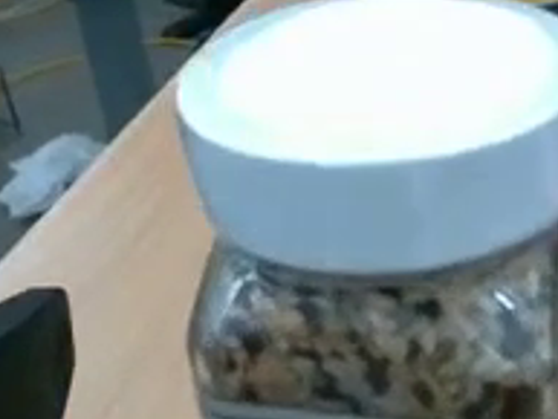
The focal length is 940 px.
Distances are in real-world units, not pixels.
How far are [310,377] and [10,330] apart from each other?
33mm

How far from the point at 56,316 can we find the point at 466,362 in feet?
0.148

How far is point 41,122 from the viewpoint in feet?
9.355

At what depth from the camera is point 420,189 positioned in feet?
0.290

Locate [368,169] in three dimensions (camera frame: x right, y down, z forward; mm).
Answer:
(9, -4, 88)

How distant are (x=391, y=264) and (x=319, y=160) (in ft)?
0.043

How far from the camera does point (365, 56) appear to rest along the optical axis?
0.106 meters

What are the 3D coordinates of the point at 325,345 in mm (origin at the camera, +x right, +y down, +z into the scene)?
(5, 15, 104)

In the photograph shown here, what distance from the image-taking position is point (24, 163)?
264.2 centimetres

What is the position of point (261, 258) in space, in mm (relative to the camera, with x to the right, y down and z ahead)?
(-2, 5, 102)

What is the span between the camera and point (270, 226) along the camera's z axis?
97 millimetres

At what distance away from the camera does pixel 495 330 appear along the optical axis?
3.90 inches

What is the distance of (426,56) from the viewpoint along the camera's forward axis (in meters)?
0.104

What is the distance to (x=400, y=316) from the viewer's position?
99 mm

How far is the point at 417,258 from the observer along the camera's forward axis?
0.304 feet
